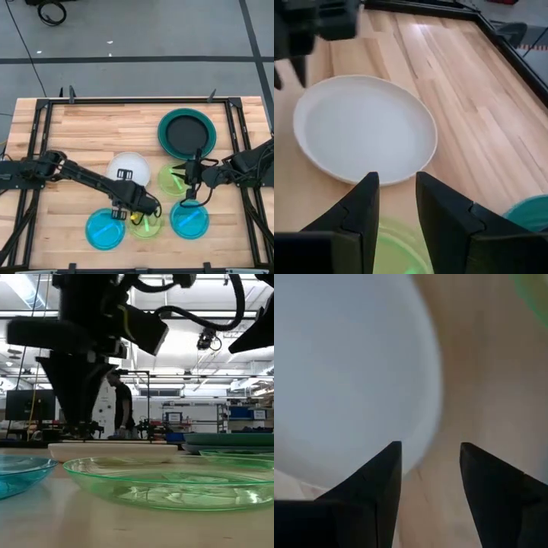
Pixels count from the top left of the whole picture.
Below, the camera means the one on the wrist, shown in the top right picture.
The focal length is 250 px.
The approach-axis offset between the TCP and the white plate @ (363, 130) is 22.1 cm.
The lime plate @ (397, 244) lies roughly 16.3 cm from the fingertips.
Measured sideways from the fingers, the position of the white plate @ (363, 130) is 2.9 cm left.
